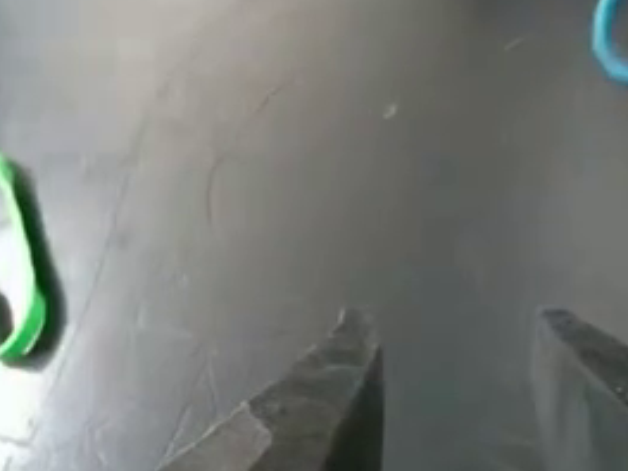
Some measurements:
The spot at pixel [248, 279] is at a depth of nineteen centimetres.
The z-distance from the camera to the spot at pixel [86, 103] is twenty-four centimetres.
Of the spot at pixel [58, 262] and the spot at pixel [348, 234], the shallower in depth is the spot at pixel [348, 234].
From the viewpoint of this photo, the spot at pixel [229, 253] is nineteen centimetres away.
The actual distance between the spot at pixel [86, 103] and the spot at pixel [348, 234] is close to eleven centimetres.
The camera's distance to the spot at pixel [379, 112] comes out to nineteen centimetres.
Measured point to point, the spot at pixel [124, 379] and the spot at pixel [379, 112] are nine centimetres apart.
